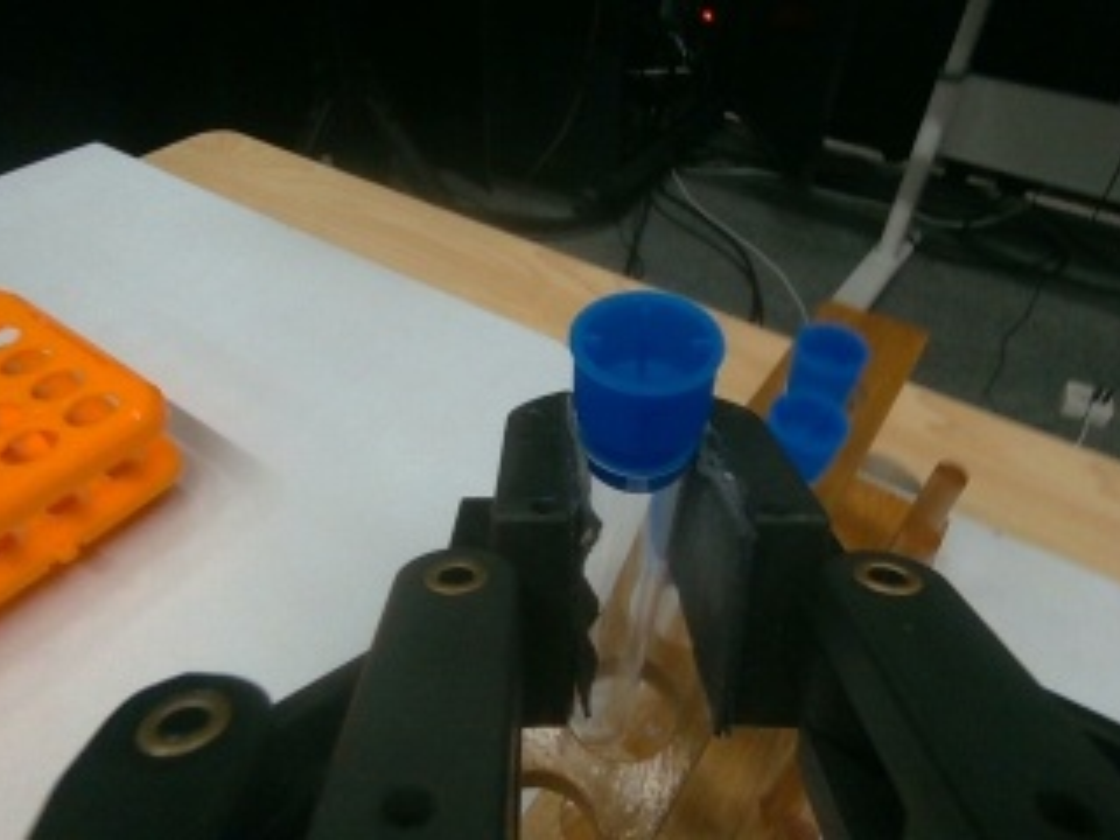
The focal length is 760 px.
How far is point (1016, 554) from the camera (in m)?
0.287
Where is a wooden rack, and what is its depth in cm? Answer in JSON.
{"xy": [862, 509], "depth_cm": 28.0}
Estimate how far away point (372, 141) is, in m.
1.510
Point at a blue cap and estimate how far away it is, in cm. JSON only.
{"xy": [645, 376], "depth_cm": 7.3}
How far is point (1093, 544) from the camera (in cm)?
31.6
